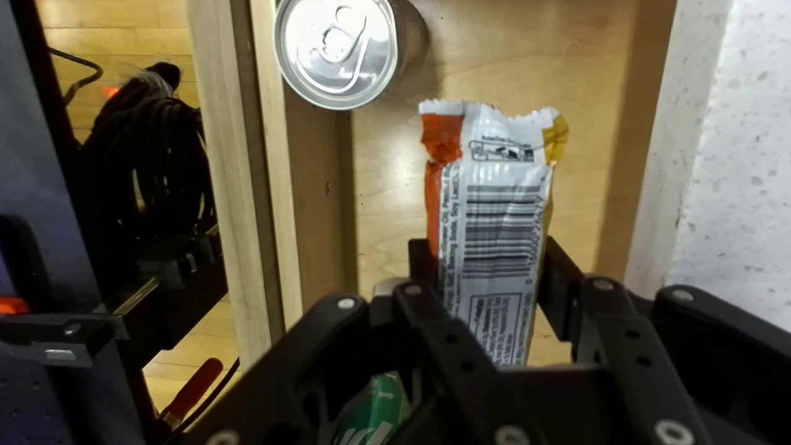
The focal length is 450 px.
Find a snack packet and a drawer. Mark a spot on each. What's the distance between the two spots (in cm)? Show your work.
Snack packet: at (495, 216), depth ≈ 14.1 cm
Drawer: at (318, 204), depth ≈ 27.3 cm
Difference in the image plane ≈ 7.9 cm
Depth difference = 27.3 − 14.1 = 13.2 cm
Distance = √(difference in the image plane² + depth difference²) = √(7.9² + 13.2²) = 15.4 cm
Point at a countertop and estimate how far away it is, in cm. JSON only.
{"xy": [735, 204], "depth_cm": 14.0}
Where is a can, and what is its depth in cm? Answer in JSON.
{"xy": [336, 52], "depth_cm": 18.8}
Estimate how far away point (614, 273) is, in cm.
31.5
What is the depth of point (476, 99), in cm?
28.8
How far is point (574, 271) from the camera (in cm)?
13.9
